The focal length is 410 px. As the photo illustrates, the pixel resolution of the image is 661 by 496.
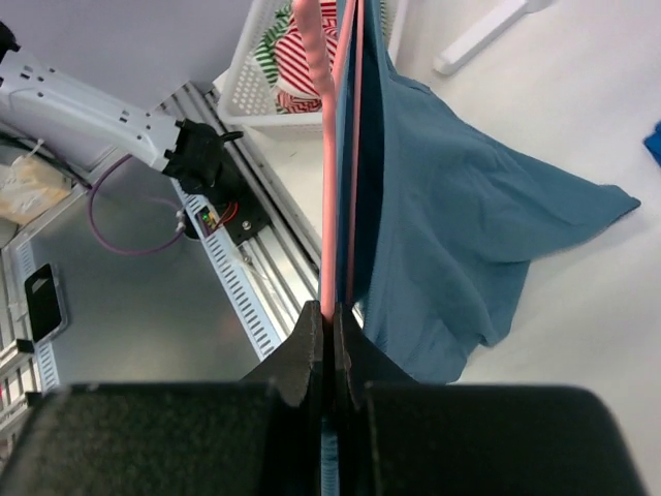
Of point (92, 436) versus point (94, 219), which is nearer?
point (92, 436)

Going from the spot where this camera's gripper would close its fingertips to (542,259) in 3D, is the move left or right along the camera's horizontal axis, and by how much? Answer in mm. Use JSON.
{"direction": "right", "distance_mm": 247}

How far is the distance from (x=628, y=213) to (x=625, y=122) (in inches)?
4.84

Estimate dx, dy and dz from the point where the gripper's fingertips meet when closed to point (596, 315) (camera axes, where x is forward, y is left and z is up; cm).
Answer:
(28.6, -28.7, -4.9)

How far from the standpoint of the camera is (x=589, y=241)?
462 millimetres

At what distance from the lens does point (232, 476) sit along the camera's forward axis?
0.095ft

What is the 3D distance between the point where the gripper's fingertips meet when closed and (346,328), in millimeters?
41

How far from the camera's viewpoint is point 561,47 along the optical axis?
556 mm

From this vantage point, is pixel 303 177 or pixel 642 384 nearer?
pixel 642 384

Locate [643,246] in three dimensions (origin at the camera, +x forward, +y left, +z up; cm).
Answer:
(44.2, -34.2, 0.7)

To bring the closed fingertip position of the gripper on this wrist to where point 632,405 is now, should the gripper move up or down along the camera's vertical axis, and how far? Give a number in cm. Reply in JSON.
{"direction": "down", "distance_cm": 13.4}

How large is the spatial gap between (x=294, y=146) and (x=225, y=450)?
0.662 metres

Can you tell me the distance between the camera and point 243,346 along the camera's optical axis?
57.4 cm

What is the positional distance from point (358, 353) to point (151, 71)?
33.57 inches

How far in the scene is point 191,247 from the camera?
2.196ft

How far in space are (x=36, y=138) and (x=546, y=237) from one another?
0.875m

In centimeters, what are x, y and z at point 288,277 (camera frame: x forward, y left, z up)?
(58.6, 6.6, -3.6)

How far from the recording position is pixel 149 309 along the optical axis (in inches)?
25.89

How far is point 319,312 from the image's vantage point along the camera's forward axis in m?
0.123

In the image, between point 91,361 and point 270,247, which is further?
point 91,361

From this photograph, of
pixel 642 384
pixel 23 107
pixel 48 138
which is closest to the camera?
pixel 642 384

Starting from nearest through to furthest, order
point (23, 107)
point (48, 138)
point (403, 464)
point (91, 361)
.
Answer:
point (403, 464)
point (23, 107)
point (91, 361)
point (48, 138)

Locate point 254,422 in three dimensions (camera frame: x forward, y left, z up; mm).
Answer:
(32, 6, -13)

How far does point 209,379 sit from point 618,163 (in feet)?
1.975

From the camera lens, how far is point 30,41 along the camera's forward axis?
25.05 inches

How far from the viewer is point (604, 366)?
41.8cm
